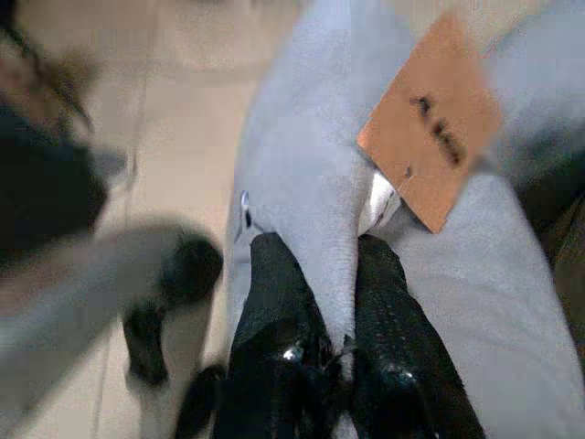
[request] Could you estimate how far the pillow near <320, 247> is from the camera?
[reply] Approx. 7.1 cm
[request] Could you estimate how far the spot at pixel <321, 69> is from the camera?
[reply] Approx. 14.4 cm
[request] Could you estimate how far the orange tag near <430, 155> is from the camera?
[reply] Approx. 11.6 cm
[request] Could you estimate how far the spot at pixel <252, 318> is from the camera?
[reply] Approx. 6.1 cm
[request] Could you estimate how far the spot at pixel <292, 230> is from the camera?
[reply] Approx. 8.2 cm
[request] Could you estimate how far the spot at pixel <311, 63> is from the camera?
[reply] Approx. 15.2 cm
